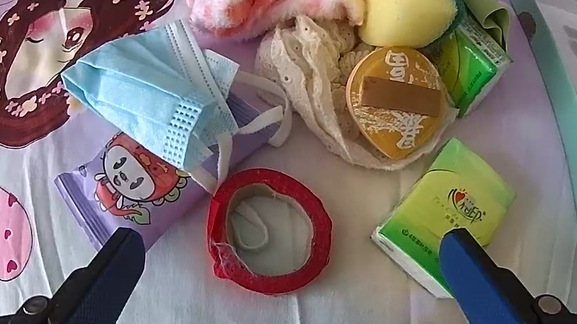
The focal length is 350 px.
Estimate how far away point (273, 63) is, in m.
0.168
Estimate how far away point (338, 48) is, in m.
0.176
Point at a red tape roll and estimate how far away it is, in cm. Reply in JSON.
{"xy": [228, 265], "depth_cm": 13.6}
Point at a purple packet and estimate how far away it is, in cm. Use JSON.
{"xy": [152, 198], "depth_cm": 13.9}
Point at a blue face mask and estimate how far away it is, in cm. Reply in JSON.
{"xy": [152, 83], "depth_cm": 13.4}
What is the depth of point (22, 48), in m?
0.207
